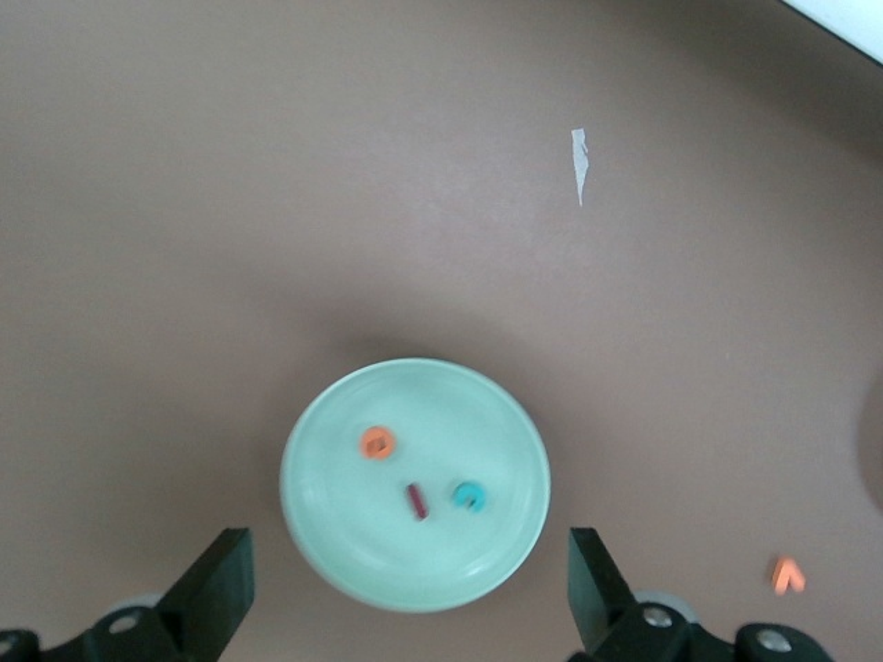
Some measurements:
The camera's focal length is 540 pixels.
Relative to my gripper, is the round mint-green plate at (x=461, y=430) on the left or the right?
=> right
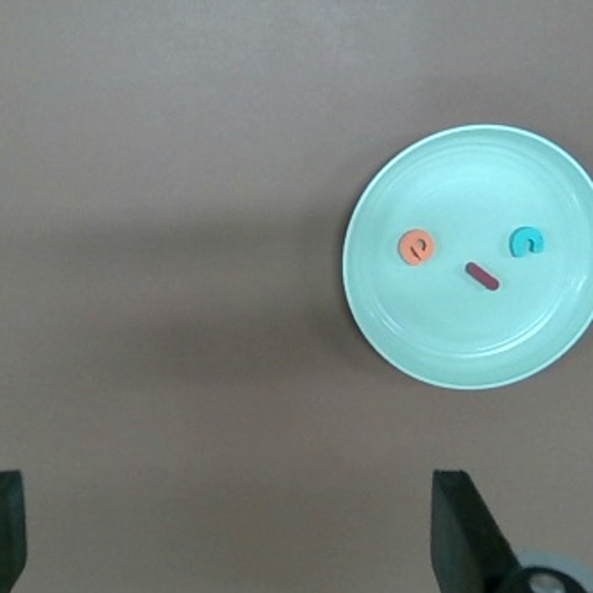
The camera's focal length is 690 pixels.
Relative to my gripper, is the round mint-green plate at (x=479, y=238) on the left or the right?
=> right
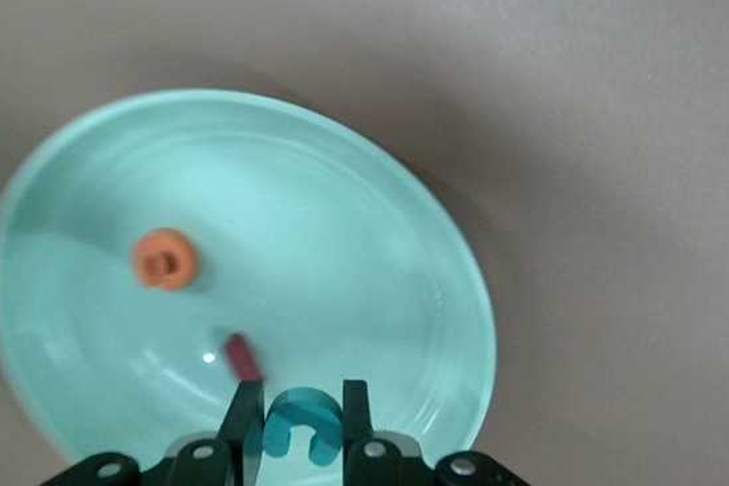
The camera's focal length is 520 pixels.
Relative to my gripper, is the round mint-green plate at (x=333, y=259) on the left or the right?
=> right
